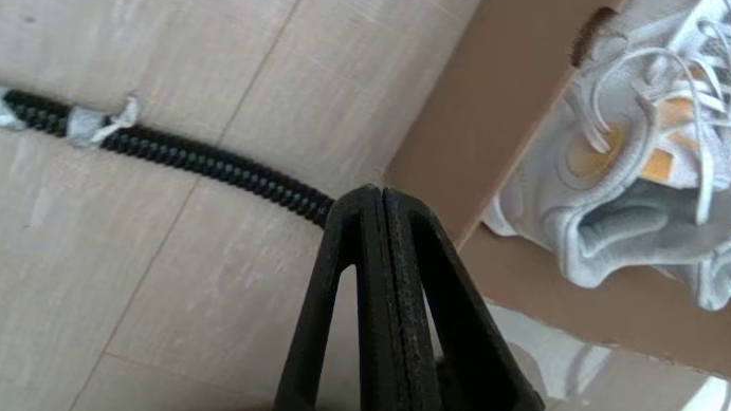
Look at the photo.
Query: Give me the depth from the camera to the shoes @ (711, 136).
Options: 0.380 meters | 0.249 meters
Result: 0.380 meters
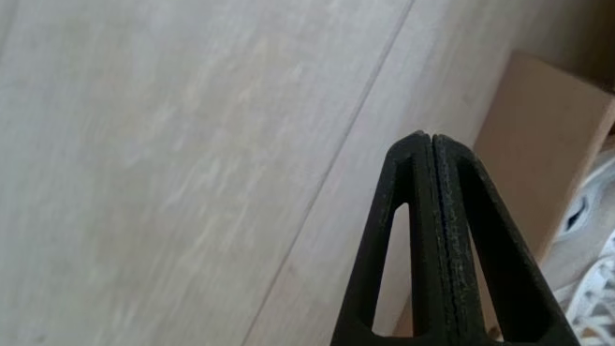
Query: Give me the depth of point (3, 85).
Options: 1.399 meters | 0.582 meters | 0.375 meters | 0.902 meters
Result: 0.375 meters
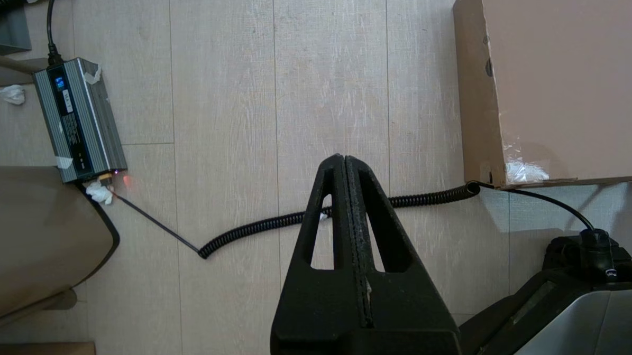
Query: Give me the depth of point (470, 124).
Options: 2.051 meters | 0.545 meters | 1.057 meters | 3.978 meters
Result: 0.545 meters
